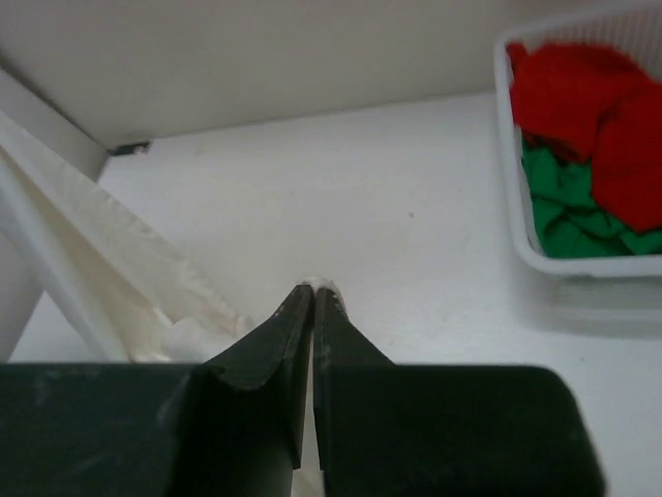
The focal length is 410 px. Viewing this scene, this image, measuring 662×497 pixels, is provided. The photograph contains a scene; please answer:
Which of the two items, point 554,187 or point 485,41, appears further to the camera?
point 485,41

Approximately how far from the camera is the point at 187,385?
3.5 cm

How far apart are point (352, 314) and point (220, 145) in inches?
17.89

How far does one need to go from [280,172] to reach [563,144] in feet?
1.389

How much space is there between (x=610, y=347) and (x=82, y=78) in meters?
0.908

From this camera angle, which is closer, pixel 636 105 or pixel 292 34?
pixel 636 105

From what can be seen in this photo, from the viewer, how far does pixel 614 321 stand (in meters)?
0.423

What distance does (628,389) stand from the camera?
393mm

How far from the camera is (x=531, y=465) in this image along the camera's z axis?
0.098 ft

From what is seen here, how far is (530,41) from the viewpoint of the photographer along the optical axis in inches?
20.29

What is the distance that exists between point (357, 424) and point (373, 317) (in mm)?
492

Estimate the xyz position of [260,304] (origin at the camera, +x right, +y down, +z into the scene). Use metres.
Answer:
(-0.103, 0.073, 0.588)

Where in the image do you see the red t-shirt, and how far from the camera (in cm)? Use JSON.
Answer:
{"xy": [590, 92], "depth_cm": 45.5}

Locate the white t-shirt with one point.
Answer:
(114, 260)

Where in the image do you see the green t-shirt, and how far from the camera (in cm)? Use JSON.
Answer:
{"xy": [565, 207], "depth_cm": 46.1}

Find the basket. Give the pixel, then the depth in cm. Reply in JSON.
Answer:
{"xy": [579, 264], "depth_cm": 36.4}

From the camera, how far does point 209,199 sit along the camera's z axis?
728 mm

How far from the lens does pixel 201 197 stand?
73.8 cm

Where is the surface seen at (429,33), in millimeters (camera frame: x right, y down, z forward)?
(136, -305, 554)

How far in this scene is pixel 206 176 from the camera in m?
0.758

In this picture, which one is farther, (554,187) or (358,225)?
(358,225)
